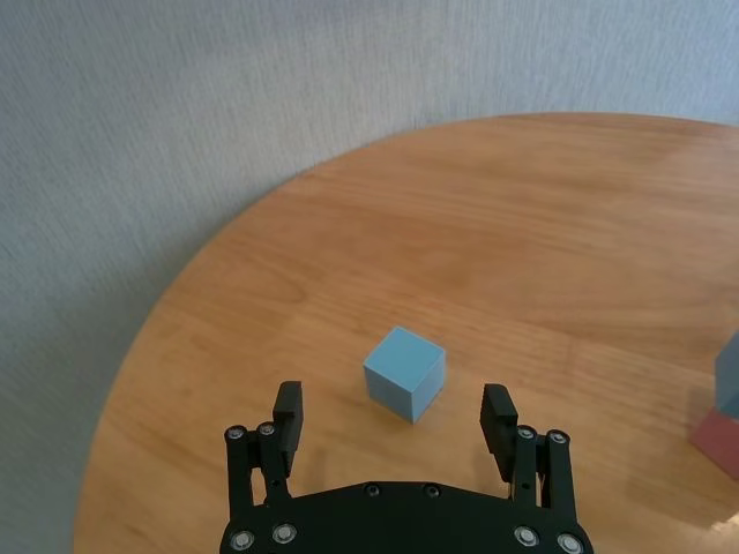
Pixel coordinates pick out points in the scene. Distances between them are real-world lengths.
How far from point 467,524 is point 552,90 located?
610 mm

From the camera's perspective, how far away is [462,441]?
8.77 inches

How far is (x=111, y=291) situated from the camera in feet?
1.297

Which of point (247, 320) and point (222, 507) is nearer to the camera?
point (222, 507)

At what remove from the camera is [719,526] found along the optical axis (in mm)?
184

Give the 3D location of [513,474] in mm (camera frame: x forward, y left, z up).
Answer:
(130, -43, -56)

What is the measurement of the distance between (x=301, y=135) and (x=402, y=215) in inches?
5.17

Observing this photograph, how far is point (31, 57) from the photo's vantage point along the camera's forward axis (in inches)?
11.20

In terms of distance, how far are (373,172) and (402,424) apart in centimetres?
25.6

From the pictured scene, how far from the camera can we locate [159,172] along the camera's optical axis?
36.6 cm

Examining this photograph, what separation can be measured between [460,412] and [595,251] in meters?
0.160

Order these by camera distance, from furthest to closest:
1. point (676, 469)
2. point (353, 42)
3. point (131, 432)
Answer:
point (353, 42)
point (131, 432)
point (676, 469)

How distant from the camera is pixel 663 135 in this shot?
41.0 centimetres

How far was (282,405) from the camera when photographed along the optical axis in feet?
0.512

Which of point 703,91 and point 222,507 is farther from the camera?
point 703,91

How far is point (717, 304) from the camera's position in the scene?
266 mm

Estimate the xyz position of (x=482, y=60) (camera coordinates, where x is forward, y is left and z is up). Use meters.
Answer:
(0.491, -0.128, 0.241)

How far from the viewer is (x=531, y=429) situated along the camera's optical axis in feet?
0.475

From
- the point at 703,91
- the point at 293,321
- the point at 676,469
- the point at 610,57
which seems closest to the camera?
the point at 676,469

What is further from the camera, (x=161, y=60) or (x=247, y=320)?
(x=161, y=60)

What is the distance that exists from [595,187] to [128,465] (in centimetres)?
37.7

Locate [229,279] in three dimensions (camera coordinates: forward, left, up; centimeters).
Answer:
(33.3, 9.9, 0.1)

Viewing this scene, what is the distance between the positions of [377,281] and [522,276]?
0.097m
